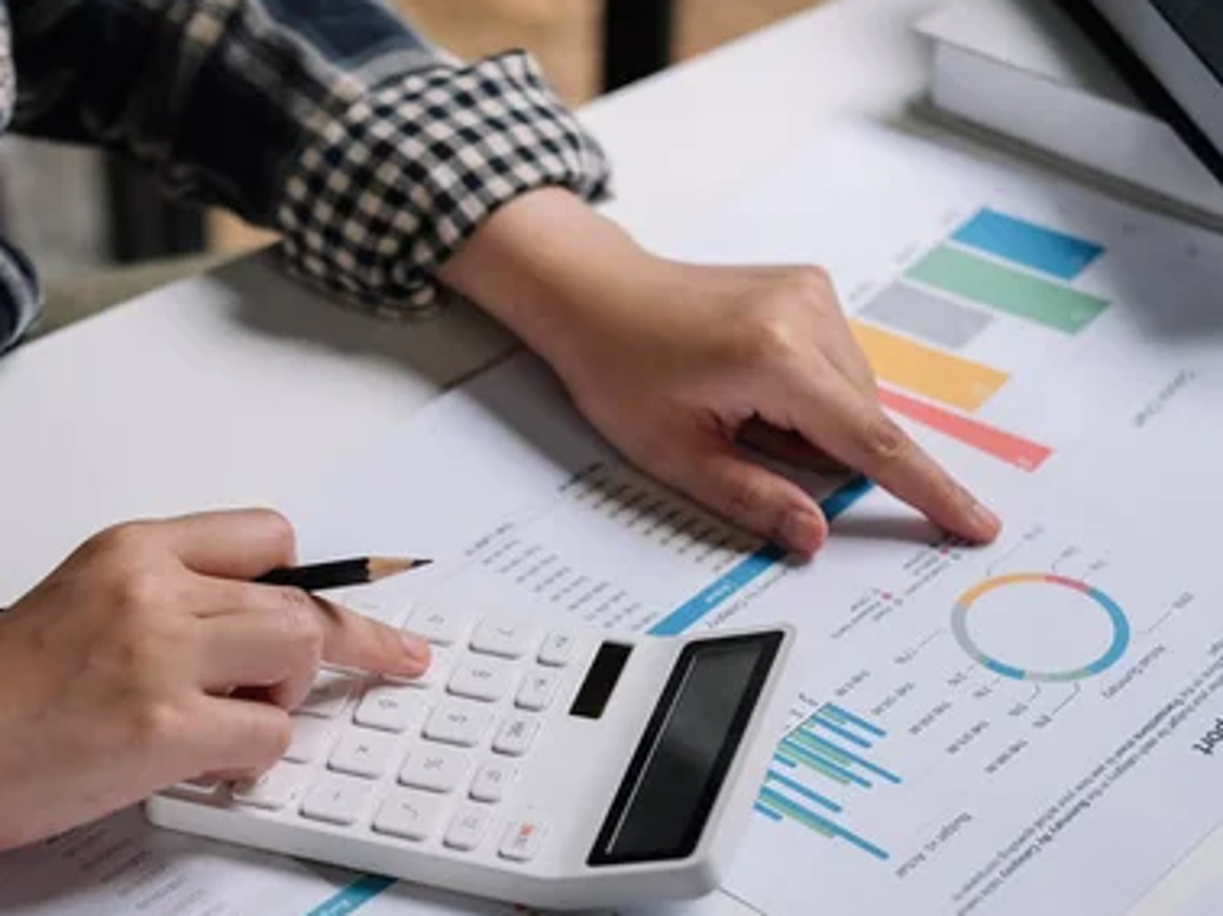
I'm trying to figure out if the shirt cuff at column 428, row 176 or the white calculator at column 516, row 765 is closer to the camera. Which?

the white calculator

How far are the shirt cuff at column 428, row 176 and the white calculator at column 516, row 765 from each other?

24.1cm

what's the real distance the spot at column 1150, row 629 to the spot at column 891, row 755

7.9cm

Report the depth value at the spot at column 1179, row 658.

77.5cm

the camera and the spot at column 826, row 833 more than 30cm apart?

yes

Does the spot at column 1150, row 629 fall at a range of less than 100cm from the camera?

yes

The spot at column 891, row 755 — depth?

75.5cm

